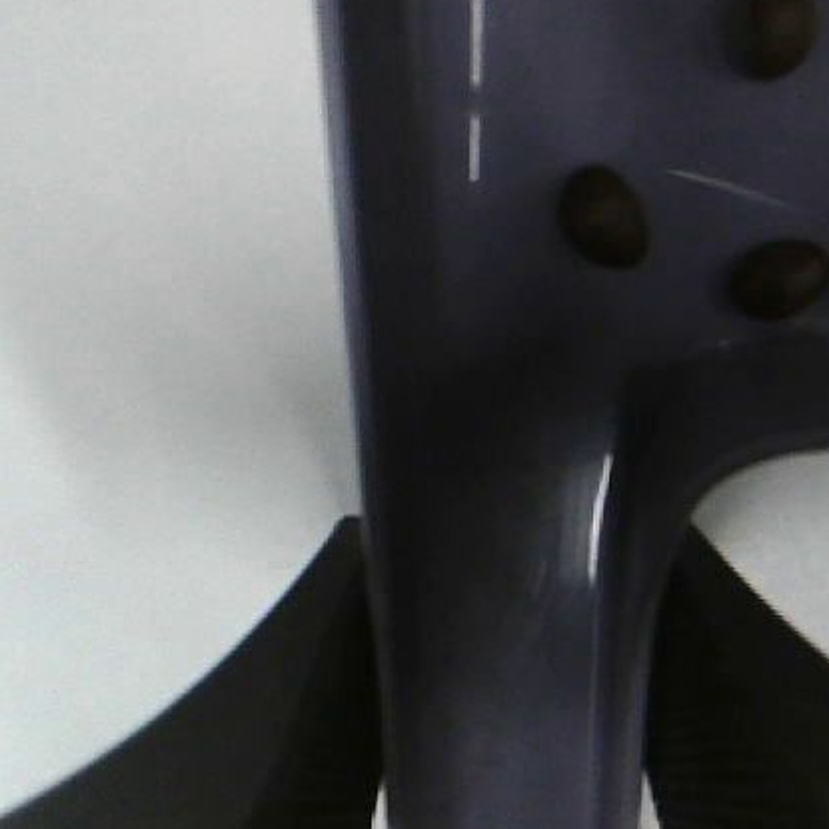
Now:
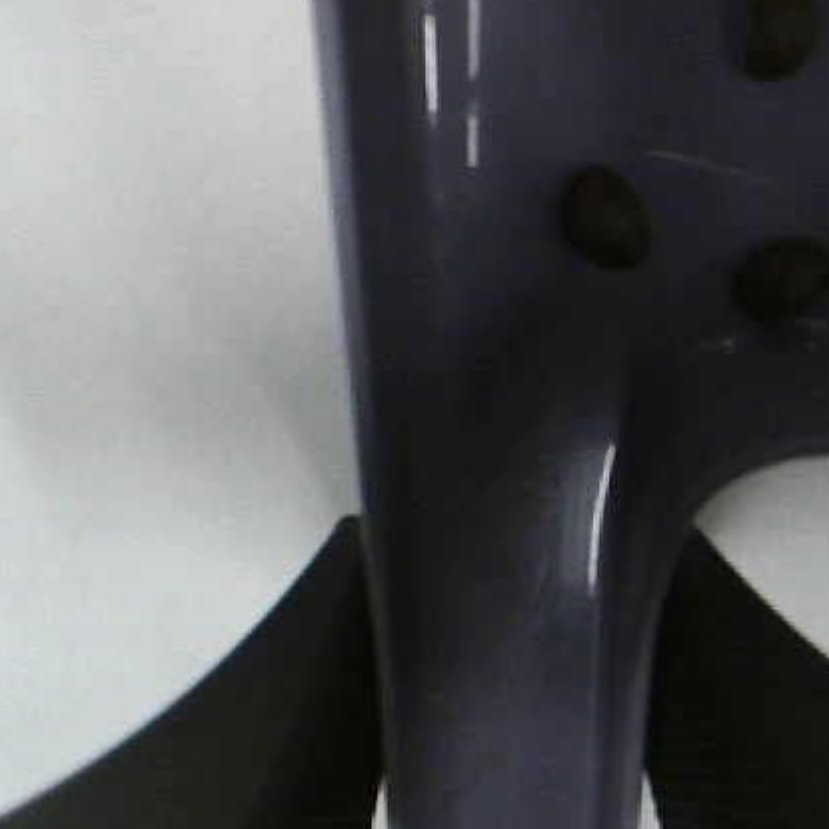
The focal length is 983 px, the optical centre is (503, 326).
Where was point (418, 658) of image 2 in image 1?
moved
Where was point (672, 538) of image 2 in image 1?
on the gripper
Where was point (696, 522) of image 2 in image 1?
on the gripper
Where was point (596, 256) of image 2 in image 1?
moved
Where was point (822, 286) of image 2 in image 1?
moved
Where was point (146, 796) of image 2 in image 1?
on the gripper
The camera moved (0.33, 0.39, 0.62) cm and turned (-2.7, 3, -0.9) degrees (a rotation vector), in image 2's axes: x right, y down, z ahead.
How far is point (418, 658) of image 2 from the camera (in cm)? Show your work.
Same point in image 1: it moved, so can't triangulate
Depth: about 11.9 cm
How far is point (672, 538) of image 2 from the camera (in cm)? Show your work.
Same point in image 1: it moves with the camera, so can't triangulate
Depth: about 10.8 cm
